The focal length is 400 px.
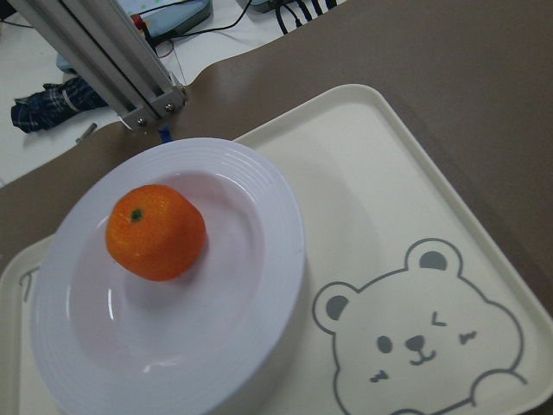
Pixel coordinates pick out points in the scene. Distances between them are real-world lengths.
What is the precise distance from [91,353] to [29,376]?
86 millimetres

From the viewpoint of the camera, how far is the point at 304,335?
269 mm

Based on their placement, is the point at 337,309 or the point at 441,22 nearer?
the point at 337,309

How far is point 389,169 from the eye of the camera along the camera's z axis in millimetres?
307

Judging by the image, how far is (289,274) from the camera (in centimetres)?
25.4

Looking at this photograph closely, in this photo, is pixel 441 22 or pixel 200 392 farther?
pixel 441 22

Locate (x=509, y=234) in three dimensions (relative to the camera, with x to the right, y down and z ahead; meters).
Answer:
(0.151, 0.019, 0.260)

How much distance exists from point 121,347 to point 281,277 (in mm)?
143

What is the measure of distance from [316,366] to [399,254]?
0.09 m

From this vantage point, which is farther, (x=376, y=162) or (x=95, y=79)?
(x=95, y=79)

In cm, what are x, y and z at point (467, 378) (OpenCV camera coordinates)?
(10.9, 9.9, 22.9)

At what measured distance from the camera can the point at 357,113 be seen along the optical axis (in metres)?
0.34

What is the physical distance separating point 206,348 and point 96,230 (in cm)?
13.2

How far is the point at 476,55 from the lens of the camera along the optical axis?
1.087 ft

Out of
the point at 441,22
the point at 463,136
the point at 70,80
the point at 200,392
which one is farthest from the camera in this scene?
the point at 70,80

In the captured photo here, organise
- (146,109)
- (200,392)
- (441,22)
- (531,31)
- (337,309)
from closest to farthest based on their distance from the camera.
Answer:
1. (200,392)
2. (337,309)
3. (531,31)
4. (441,22)
5. (146,109)

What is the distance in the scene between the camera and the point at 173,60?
64.3cm

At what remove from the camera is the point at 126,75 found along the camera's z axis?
0.37 m

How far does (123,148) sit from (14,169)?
34.1cm

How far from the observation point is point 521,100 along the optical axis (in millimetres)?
300

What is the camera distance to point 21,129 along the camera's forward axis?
25.19 inches

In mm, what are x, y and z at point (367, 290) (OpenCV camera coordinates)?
(61, 57, 270)

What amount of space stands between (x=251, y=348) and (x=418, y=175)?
17.2 centimetres
